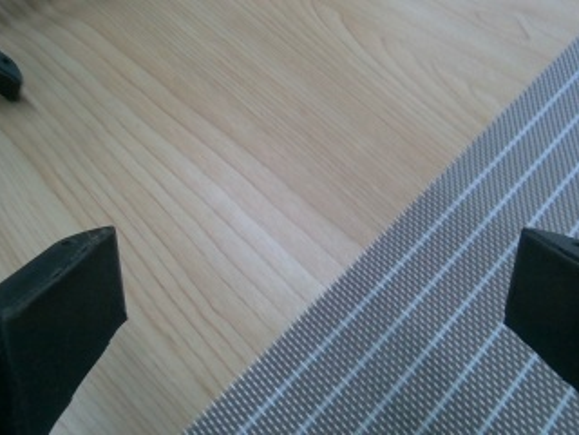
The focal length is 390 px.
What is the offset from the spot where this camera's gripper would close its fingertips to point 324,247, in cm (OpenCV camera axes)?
(0.8, 0.5, 4.0)

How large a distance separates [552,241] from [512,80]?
0.480 feet

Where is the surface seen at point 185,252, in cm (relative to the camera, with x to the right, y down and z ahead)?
(-4.1, 1.4, 15.4)

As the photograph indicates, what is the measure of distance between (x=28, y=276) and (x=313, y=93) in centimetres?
15.7

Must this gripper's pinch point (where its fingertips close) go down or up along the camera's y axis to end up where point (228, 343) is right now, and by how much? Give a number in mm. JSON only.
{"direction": "down", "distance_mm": 37}

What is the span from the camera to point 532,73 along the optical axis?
0.633 feet

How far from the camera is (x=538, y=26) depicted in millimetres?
210

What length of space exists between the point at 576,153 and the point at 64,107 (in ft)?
0.788

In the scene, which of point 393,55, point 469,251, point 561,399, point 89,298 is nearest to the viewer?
point 89,298

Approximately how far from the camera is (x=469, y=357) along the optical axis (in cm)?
13.1

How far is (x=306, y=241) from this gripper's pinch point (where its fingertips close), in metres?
0.041

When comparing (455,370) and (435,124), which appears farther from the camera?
(435,124)

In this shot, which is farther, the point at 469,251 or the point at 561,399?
the point at 469,251

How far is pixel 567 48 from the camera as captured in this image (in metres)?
0.201

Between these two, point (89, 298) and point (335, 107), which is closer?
point (89, 298)

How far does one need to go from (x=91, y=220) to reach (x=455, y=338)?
0.485ft

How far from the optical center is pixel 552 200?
0.519 ft

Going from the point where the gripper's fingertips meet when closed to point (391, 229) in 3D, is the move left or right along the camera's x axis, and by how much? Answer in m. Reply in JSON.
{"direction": "right", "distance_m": 0.034}

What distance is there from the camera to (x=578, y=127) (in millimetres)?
176

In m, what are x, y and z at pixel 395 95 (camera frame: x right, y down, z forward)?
(0.051, -0.059, 0.190)

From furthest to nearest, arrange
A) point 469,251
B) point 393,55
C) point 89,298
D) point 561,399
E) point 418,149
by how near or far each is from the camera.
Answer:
point 393,55
point 418,149
point 469,251
point 561,399
point 89,298

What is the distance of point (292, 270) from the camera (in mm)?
148

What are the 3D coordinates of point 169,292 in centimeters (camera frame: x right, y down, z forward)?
(-4.5, 2.8, 14.6)

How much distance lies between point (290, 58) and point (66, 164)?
0.122 m

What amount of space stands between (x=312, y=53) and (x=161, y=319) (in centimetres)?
15.1

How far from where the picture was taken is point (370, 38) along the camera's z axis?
0.210 meters

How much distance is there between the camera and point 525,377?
0.417ft
